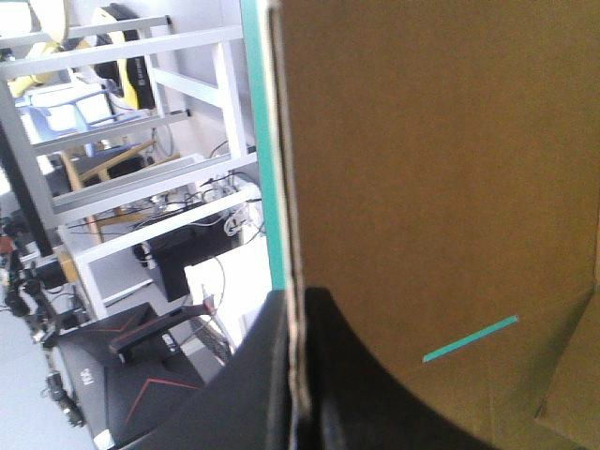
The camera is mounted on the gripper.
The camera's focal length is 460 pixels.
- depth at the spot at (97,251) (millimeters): 1971
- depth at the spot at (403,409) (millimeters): 67
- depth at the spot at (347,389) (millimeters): 73
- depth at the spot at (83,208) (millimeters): 1911
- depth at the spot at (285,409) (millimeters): 72
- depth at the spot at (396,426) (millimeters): 63
